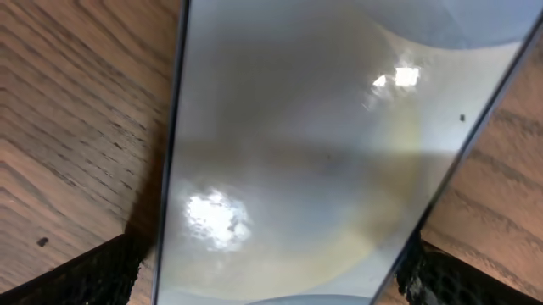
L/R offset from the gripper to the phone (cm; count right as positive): 1.9
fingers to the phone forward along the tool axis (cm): 0.6
